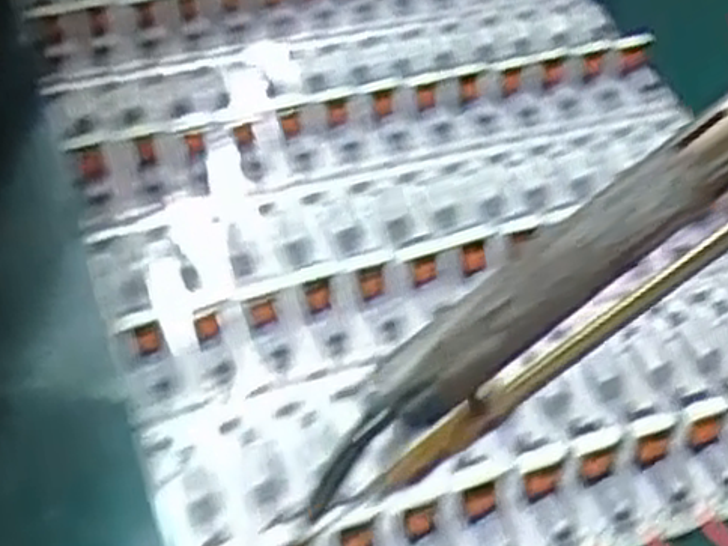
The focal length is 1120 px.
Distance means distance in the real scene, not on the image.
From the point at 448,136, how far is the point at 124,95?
0.108m

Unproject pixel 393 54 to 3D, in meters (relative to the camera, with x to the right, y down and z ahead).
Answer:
(0.011, -0.075, 0.398)

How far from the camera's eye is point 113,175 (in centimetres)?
34.6

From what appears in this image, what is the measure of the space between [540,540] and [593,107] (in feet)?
0.561

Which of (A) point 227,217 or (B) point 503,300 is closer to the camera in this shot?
(B) point 503,300

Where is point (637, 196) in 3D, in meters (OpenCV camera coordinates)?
(0.044, -0.012, 0.179)

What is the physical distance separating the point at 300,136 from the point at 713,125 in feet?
0.633

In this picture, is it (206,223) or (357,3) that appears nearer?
(206,223)

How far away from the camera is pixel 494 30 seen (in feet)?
1.319

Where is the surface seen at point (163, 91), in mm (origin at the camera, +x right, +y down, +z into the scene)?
(-66, -60, 390)

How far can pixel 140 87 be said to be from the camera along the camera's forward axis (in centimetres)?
39.2

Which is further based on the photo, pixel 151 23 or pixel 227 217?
pixel 151 23

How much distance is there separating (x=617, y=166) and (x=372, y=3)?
0.391ft

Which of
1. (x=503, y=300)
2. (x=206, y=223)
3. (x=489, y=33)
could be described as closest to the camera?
(x=503, y=300)

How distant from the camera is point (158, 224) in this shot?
0.334m

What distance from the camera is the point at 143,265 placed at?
32.3 centimetres

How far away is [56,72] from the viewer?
400mm

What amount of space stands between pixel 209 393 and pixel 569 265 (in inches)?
5.38

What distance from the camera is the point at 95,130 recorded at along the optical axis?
366 mm

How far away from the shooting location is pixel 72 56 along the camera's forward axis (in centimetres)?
40.5

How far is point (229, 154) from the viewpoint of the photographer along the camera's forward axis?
1.151 feet

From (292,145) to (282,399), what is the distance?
99mm

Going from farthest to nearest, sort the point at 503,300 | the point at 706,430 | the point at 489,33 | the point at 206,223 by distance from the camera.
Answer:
1. the point at 489,33
2. the point at 206,223
3. the point at 706,430
4. the point at 503,300
